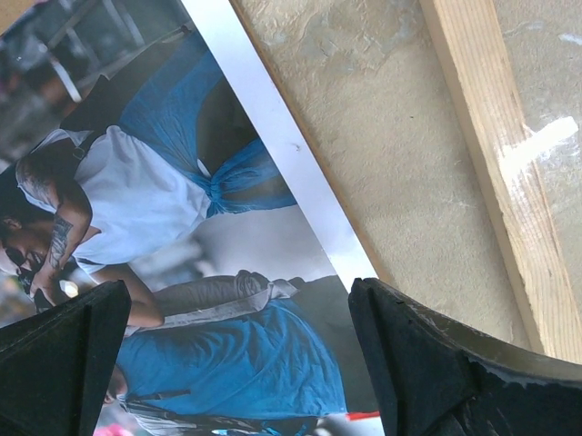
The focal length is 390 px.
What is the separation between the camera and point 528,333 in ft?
0.606

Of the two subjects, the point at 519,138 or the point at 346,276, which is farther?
the point at 346,276

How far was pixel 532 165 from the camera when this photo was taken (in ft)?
0.525

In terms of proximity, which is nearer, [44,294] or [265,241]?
[265,241]

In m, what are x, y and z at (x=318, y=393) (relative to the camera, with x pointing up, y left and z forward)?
(-0.096, -0.015, 0.214)

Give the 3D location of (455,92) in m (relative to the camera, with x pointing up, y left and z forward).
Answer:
(0.048, -0.062, 0.153)

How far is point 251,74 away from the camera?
0.503 ft

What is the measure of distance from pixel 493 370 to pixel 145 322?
18.6 centimetres

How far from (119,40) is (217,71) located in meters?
0.043

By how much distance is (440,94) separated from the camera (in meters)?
0.154

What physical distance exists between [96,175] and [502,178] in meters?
0.178

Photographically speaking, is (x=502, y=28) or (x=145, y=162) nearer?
(x=502, y=28)

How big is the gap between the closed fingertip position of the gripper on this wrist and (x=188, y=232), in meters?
0.053

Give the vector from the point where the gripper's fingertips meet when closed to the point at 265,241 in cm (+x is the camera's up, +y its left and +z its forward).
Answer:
(1.6, -0.6, 3.6)

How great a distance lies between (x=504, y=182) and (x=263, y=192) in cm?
9.8

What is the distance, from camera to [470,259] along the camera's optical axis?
178mm

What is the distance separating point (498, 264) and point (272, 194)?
0.342ft

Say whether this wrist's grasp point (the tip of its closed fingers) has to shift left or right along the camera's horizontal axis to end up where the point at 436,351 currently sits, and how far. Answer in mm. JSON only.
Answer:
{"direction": "right", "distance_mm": 51}

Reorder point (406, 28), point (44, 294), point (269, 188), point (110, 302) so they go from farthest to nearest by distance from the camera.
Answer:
point (44, 294), point (269, 188), point (406, 28), point (110, 302)

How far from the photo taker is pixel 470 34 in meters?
0.144

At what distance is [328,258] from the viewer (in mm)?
181

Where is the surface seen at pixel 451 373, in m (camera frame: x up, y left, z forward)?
(-0.032, -0.033, 0.082)

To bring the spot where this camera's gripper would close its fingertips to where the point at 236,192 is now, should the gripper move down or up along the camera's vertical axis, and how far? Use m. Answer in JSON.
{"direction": "up", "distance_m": 0.038}

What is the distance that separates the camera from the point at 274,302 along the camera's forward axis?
0.195 m

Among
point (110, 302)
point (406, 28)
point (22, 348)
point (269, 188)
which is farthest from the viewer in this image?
point (269, 188)

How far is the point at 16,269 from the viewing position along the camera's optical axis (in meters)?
0.206

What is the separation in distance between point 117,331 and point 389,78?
138mm
